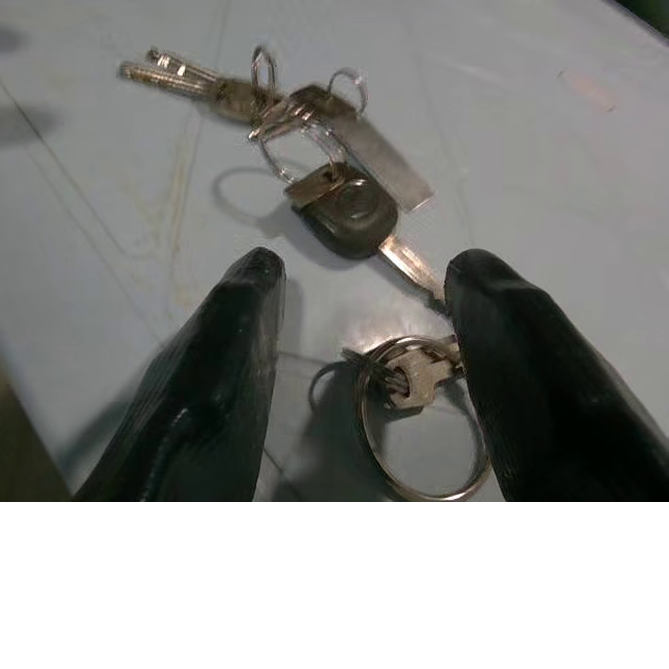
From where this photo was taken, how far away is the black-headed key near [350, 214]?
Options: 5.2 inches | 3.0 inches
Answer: 5.2 inches
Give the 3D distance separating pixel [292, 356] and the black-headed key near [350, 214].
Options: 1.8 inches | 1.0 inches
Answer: 1.8 inches
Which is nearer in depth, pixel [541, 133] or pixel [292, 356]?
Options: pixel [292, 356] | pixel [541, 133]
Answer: pixel [292, 356]
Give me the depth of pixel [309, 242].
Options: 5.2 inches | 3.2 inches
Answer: 5.2 inches
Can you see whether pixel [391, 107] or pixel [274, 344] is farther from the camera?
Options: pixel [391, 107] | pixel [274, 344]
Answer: pixel [391, 107]
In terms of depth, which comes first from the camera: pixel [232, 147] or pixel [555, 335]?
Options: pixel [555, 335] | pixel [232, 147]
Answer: pixel [555, 335]
